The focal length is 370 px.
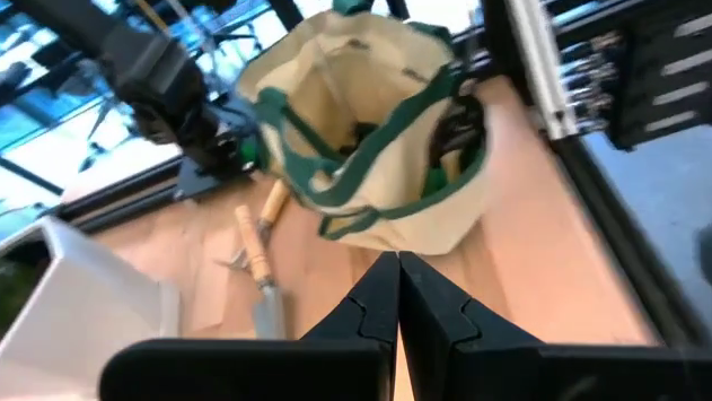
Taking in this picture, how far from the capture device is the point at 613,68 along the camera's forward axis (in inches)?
15.03

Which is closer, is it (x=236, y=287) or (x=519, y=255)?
(x=519, y=255)

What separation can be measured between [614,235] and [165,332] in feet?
1.292

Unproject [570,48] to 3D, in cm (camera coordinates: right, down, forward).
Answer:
(21.9, -15.6, 36.8)

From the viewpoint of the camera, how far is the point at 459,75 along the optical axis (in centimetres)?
20.3

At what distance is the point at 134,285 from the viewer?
1.134 ft

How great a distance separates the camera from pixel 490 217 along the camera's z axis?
11.92 inches

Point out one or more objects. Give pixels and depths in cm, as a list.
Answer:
- gardening bag [369,144]: 20.2 cm

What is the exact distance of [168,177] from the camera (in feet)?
1.739

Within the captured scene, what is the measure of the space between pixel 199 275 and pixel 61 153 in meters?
3.544

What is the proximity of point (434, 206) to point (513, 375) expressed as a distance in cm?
18.4

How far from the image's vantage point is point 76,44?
341 millimetres

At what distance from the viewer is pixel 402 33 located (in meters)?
0.245

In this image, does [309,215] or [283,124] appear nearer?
[283,124]

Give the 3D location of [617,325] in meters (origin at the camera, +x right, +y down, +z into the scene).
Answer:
(0.166, 0.079, 0.226)

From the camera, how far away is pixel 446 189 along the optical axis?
21.8 cm

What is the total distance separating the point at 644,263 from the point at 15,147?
450.8cm

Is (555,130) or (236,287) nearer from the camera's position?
(555,130)
